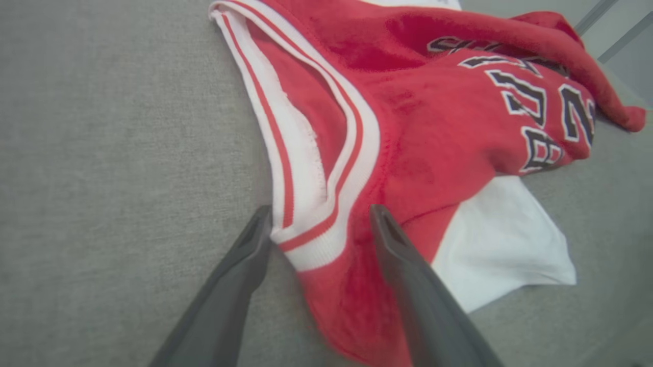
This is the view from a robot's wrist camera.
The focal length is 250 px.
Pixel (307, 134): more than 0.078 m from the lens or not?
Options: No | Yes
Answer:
Yes
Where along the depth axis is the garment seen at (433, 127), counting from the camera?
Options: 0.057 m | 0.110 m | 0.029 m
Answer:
0.110 m
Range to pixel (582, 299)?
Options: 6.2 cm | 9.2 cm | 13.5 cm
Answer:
13.5 cm
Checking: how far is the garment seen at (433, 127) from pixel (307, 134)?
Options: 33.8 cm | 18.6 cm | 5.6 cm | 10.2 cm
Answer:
5.6 cm
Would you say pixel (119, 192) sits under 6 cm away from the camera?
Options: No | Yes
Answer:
No
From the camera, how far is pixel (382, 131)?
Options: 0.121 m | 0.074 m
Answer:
0.121 m
